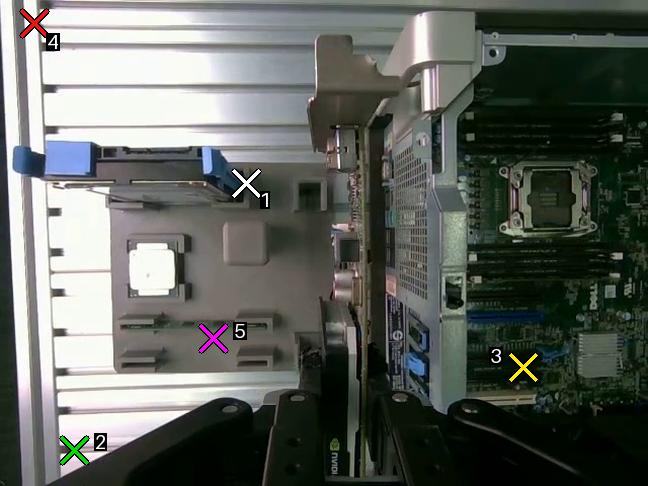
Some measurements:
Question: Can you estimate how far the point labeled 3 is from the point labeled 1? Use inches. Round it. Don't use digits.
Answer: thirteen inches

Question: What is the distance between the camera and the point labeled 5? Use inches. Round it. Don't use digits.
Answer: sixteen inches

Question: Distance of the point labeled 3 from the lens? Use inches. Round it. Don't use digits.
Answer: sixteen inches

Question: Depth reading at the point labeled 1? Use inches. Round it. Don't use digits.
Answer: fourteen inches

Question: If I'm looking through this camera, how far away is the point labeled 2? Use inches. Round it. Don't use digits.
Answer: sixteen inches

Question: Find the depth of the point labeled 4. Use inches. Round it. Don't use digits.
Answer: fifteen inches

